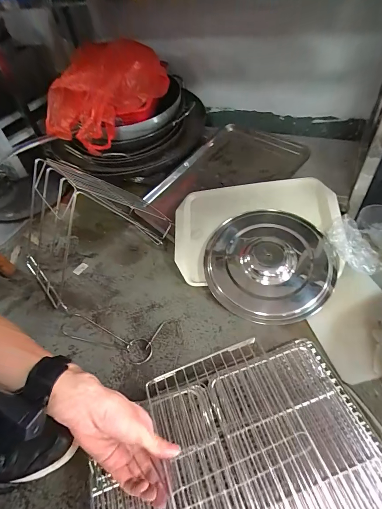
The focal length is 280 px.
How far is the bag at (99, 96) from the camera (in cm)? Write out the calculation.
Edge pixels: (55, 137), (148, 46)
Real span ≈ 37.6 cm
Span in the image = √((148 - 55)² + (137 - 46)²) = 130 px
Depth = focal length × real span / span in the image = 280 × 37.6 / 130 = 81.0 cm
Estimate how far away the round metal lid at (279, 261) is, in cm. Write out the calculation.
Edge pixels: (203, 267), (338, 267)
Real span ≈ 33.3 cm
Span in the image = 338 - 203 = 135 px
Depth = focal length × real span / span in the image = 280 × 33.3 / 135 = 69.1 cm
